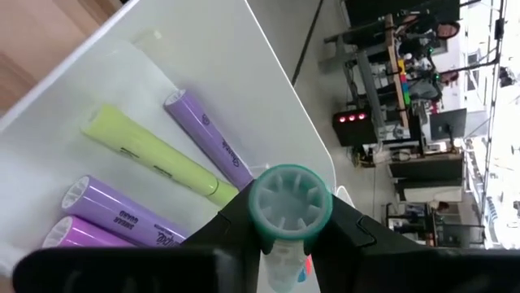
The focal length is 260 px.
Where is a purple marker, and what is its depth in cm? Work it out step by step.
Position in the image: (93, 202)
Edge pixels: (117, 233), (133, 201)
Span in the image = sqrt((133 - 117)^2 + (233 - 201)^2) = 36 px
True span ≈ 1.7 cm
Depth = focal length * true span / span in the image = 260 * 1.7 / 36 = 12.3 cm
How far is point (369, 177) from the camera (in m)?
4.485
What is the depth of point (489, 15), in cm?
304.7
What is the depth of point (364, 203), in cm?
407.7
